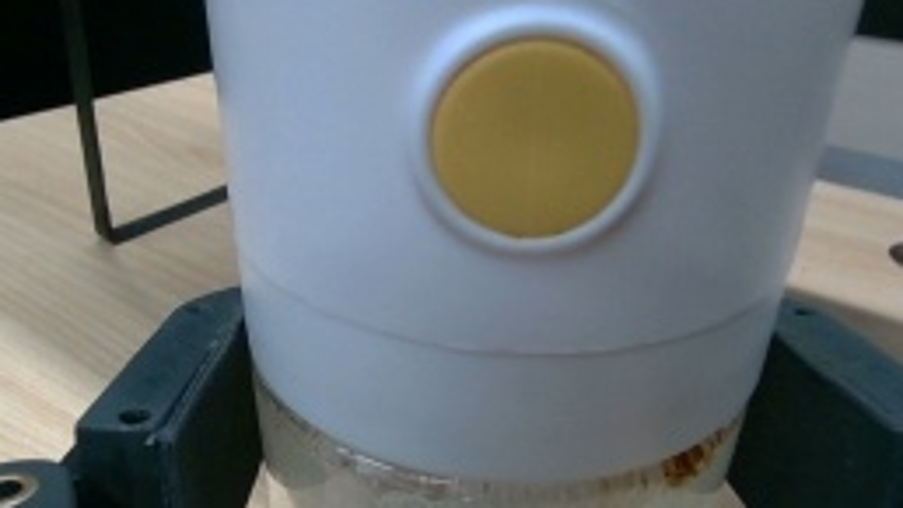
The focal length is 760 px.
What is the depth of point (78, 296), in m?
0.33
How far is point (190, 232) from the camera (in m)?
0.40
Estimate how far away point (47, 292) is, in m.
0.33
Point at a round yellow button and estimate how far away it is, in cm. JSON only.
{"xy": [533, 138], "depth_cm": 5.3}
